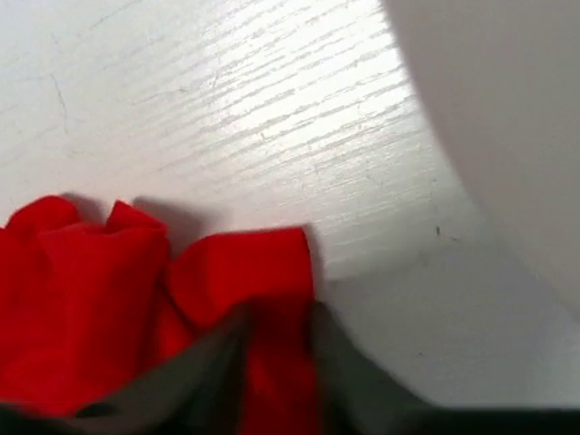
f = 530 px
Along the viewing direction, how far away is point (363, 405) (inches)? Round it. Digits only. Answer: 3
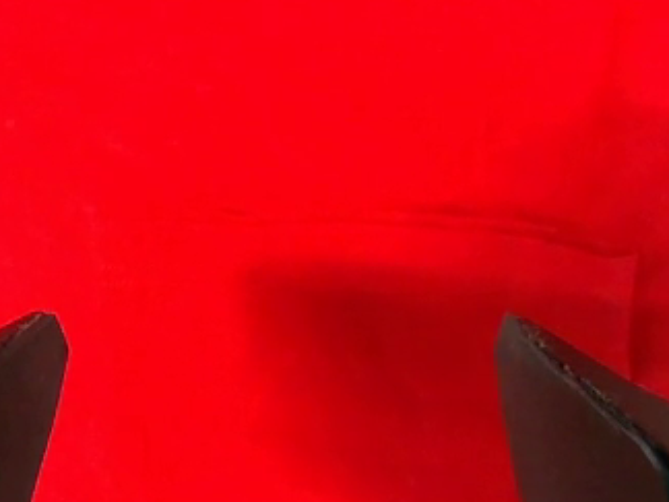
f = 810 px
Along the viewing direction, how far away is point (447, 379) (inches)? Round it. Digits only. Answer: 9
